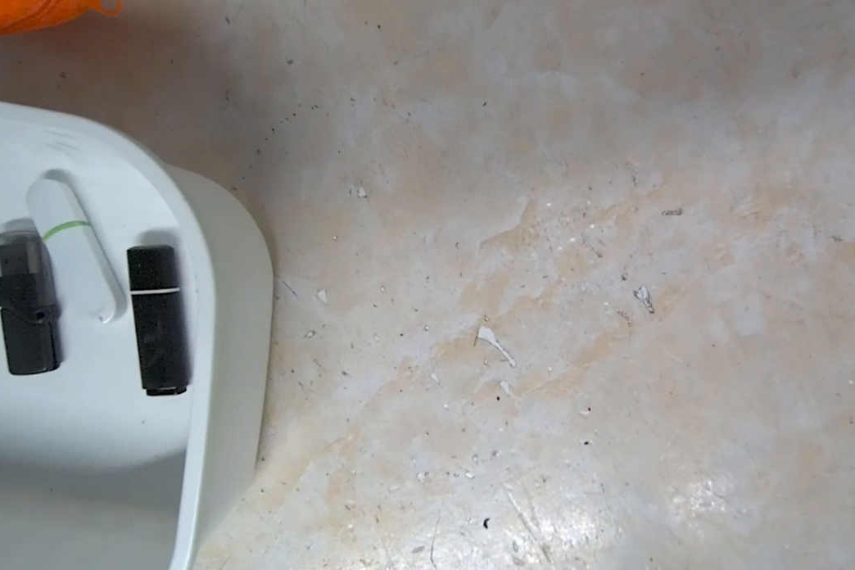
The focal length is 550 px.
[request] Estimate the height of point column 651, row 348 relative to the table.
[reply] 0.0 inches
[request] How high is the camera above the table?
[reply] 9.0 inches
